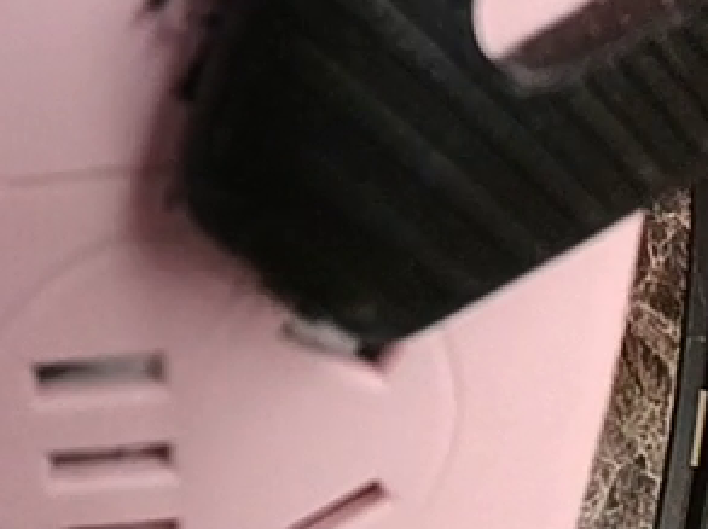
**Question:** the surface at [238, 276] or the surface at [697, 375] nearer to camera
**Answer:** the surface at [238, 276]

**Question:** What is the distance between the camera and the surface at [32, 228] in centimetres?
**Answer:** 4.0 cm

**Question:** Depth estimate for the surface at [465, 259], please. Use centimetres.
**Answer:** 4.1 cm

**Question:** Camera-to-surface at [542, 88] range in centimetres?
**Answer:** 3.8 cm

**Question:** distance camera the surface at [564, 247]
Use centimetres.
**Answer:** 4.2 cm

